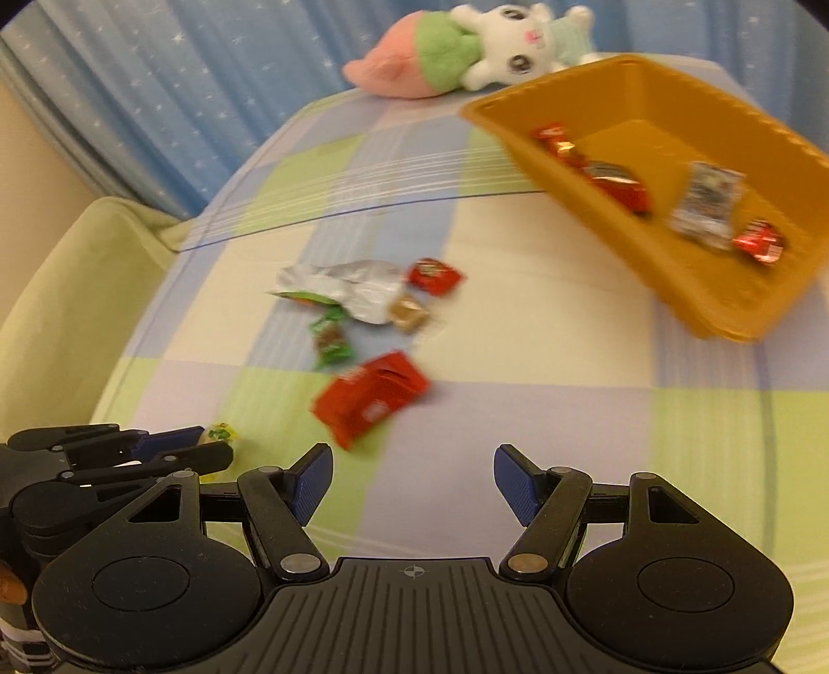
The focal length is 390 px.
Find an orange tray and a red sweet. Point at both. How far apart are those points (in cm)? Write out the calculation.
Orange tray: at (634, 113), depth: about 28.3 cm
Red sweet: at (369, 392), depth: about 21.7 cm
Gap in the image plane: about 36.1 cm
Depth gap = 28.3 - 21.7 = 6.6 cm
Straight-line distance = sqrt(gap in the image plane^2 + depth gap^2) = sqrt(36.1^2 + 6.6^2) = 36.7 cm
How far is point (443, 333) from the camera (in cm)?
24.8
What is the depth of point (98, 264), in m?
0.917
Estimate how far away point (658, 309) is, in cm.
20.0
